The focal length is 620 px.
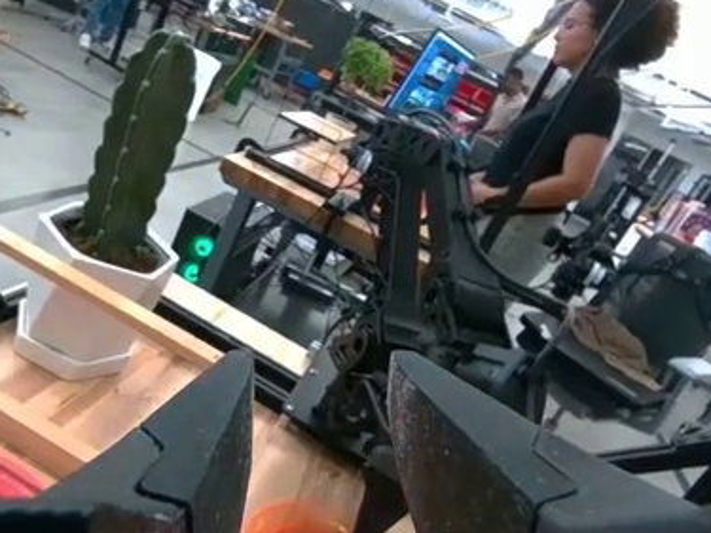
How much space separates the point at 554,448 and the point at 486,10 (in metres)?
5.51

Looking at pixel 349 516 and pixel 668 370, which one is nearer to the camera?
pixel 349 516

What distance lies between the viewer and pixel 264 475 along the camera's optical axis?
61.9cm

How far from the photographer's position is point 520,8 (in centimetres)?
505.0

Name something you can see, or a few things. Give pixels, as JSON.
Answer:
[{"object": "person", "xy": [573, 97]}]

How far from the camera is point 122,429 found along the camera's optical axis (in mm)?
572

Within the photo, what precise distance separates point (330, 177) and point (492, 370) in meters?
1.61

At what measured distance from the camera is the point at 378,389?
0.69 metres

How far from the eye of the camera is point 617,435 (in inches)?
109.81

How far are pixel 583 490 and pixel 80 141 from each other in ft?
14.45

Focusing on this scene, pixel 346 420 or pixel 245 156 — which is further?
pixel 245 156

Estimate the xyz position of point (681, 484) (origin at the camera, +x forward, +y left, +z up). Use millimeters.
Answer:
(715, -352, -238)

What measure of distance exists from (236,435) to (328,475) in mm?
628

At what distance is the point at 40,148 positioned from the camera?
353.4cm

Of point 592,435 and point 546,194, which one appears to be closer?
point 546,194

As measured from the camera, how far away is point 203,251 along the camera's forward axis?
227.9 centimetres

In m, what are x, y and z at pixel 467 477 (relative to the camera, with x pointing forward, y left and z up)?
(0.076, -0.013, -0.025)

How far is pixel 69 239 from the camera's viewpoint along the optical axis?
560mm
